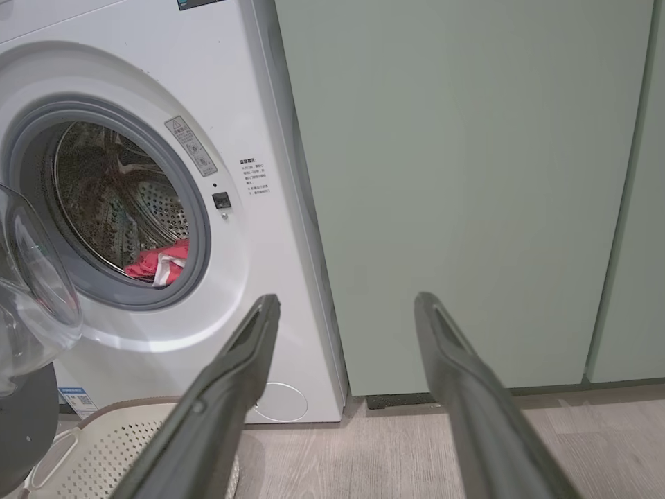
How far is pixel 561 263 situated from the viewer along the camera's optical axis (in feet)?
1.66

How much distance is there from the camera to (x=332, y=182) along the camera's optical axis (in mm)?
494

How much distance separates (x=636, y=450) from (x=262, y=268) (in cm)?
72.8

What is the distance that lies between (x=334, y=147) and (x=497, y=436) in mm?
451

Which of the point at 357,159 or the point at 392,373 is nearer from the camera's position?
the point at 357,159

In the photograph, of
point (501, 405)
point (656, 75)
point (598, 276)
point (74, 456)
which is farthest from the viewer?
point (74, 456)

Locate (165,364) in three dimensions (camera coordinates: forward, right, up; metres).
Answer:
(0.664, -0.329, -0.228)

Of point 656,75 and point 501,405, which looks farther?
point 656,75

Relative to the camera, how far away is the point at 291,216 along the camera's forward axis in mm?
509

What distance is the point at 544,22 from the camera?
39.4 centimetres

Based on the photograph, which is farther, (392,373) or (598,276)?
(392,373)

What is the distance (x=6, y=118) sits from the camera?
0.52 m

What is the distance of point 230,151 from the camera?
0.48 meters

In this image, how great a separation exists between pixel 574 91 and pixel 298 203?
387 mm

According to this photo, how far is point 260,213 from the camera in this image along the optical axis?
0.51 metres

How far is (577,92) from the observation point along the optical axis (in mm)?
418

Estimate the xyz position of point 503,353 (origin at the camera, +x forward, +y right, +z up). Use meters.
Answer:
(0.579, 0.306, -0.187)

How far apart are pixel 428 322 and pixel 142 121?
1.781 ft

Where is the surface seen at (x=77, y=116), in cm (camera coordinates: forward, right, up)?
(50.7, -36.6, 19.2)

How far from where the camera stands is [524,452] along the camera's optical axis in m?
0.06

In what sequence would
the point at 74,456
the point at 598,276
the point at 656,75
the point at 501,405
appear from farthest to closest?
the point at 74,456 → the point at 598,276 → the point at 656,75 → the point at 501,405

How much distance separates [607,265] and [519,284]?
0.437 feet

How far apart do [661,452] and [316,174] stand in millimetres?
755
